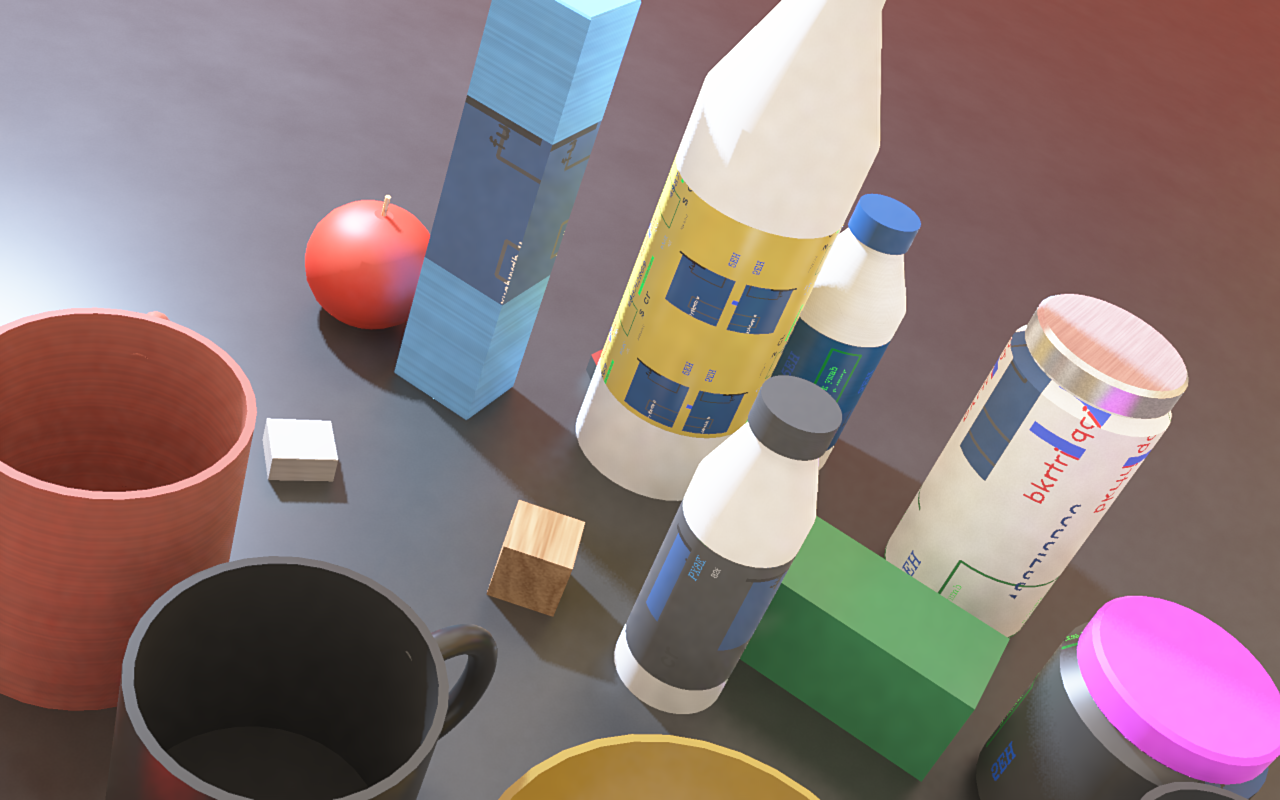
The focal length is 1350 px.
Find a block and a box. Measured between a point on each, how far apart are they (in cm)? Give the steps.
Block: pixel (874, 649), depth ≈ 52.7 cm
Box: pixel (510, 192), depth ≈ 55.8 cm
Offset across the image ≈ 23.5 cm
Depth offset = 55.8 − 52.7 = 3.1 cm
Distance = √(offset across the image² + depth offset²) = √(23.5² + 3.1²) = 23.7 cm
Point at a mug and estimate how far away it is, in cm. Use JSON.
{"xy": [287, 688], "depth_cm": 45.1}
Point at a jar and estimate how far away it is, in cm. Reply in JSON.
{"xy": [1137, 712], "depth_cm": 47.2}
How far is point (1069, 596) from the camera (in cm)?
66.8
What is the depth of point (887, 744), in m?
0.54
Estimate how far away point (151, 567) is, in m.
0.42
